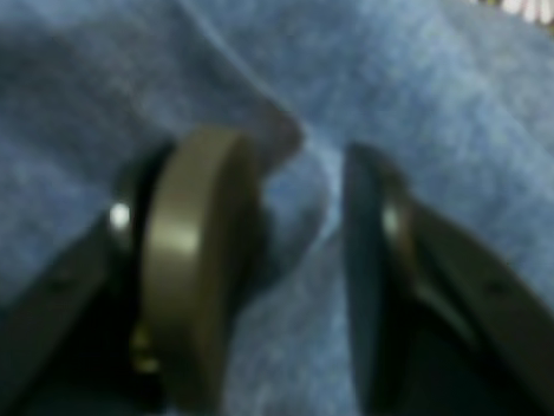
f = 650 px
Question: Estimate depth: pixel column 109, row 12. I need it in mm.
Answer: Approx. 124 millimetres

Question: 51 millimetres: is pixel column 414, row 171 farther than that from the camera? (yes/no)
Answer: Yes

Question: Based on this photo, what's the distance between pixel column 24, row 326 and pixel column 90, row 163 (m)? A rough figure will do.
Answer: Approx. 0.05 metres

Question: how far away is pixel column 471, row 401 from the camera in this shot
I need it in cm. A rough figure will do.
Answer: Approx. 7 centimetres

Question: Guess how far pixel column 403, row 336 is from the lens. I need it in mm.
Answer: Approx. 87 millimetres

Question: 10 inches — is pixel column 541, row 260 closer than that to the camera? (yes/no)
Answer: Yes

